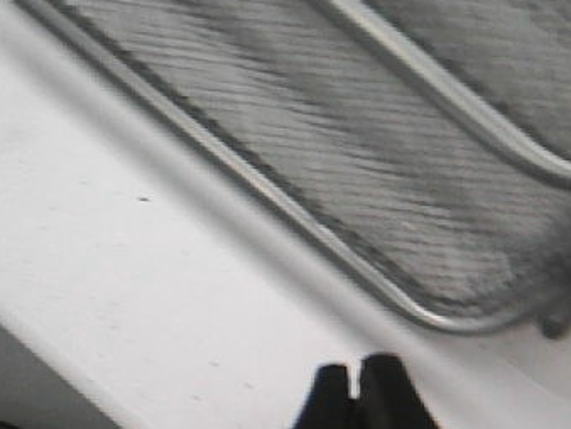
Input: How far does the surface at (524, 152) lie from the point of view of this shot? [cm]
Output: 13.1 cm
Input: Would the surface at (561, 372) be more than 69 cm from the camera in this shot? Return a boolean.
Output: False
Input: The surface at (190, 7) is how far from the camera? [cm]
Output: 29.2 cm
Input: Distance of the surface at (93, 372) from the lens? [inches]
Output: 11.4 in
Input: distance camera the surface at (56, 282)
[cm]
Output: 29.5 cm
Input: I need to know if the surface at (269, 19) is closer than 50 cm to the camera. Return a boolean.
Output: True
